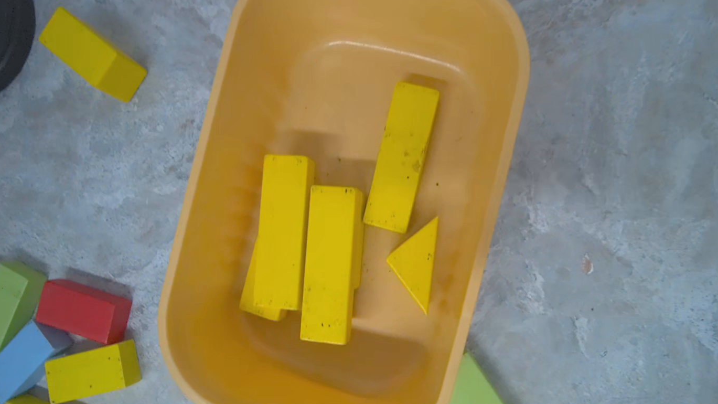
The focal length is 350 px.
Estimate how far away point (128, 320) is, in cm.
26.9
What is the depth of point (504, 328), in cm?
23.9
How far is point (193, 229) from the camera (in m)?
0.202
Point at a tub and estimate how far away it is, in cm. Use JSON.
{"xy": [254, 78], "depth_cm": 22.0}
